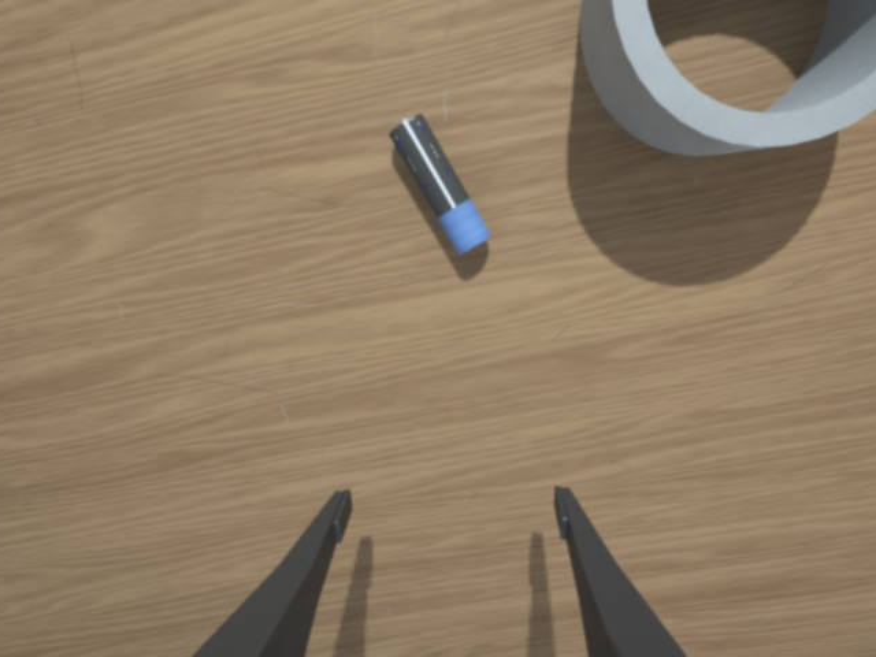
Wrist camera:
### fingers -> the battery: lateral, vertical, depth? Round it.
left 0 centimeters / up 10 centimeters / forward 4 centimeters

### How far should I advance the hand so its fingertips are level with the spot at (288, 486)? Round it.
approx. 5 centimeters

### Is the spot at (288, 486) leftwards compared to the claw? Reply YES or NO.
YES

